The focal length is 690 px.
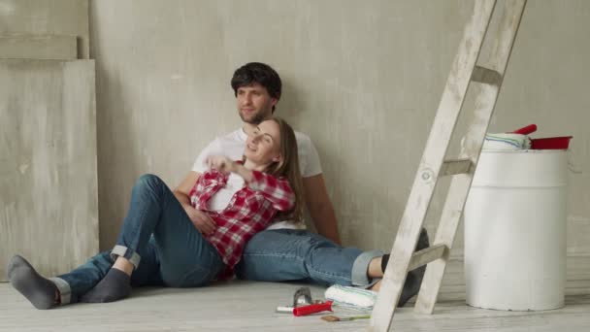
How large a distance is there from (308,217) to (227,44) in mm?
994

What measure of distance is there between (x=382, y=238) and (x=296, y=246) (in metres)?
0.89

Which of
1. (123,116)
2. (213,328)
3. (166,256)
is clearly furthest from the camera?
(123,116)

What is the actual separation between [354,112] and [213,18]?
0.89 m

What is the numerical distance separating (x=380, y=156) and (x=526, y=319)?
1.57 metres

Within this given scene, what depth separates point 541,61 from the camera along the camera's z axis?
3811 mm

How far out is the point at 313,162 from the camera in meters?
3.49

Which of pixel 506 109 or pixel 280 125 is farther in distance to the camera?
pixel 506 109

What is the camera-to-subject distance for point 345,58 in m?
3.66

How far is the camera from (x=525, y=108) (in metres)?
3.81

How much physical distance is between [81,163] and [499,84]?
6.45ft

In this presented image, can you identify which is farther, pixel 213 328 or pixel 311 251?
pixel 311 251

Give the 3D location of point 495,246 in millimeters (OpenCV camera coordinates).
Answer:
(697, 278, 2400)

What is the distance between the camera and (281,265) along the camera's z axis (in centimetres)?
299

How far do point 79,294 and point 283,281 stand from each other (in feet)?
3.00

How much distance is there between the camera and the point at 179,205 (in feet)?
9.21

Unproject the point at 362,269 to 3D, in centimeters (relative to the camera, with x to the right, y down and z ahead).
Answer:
(26, 39, 262)

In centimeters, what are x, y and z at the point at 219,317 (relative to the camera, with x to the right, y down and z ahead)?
(-26, 52, 235)

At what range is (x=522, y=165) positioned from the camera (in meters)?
2.39

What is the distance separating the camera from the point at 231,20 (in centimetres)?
355

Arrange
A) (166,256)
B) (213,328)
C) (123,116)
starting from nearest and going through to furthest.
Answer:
(213,328)
(166,256)
(123,116)

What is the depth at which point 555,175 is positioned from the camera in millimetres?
2418
